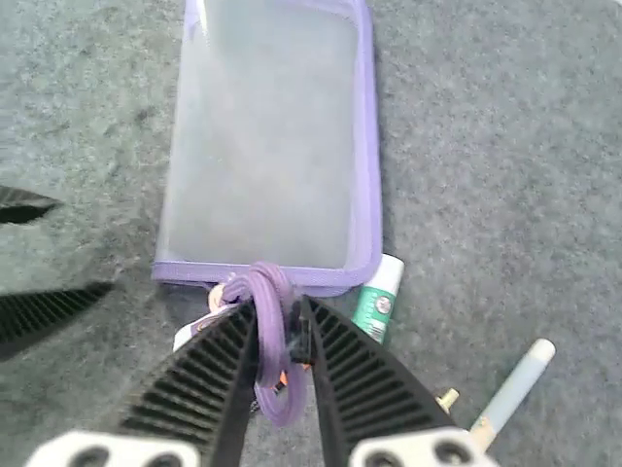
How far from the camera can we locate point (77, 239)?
10.05 inches

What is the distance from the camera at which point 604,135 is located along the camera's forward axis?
320 millimetres

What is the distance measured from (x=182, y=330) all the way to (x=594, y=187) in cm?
28.8

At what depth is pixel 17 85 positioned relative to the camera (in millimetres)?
275

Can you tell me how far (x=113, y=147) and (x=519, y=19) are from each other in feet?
1.01

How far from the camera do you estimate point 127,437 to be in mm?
76

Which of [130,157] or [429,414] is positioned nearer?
[429,414]

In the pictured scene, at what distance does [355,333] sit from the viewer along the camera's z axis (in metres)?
0.11

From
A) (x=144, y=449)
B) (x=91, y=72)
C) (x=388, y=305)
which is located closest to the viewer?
(x=144, y=449)

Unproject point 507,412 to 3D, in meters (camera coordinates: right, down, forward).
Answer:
(0.107, 0.101, 0.251)

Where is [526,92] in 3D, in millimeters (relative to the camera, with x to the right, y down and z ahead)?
(150, -103, 321)

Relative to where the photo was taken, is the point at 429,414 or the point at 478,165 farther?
the point at 478,165

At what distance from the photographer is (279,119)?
0.29 m

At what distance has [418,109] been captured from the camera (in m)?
0.31

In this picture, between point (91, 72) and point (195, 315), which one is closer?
point (195, 315)

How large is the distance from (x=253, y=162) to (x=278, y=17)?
113 mm

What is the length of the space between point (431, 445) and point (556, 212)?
26.9 cm

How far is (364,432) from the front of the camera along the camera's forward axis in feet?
0.27

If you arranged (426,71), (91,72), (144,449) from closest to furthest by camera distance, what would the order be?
(144,449) < (91,72) < (426,71)

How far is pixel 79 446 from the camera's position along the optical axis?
7.1cm

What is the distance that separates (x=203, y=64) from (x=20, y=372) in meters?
0.21

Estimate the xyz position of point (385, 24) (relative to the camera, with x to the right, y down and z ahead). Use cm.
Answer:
(4.7, -15.3, 32.1)

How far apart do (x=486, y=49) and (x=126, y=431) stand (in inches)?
13.43
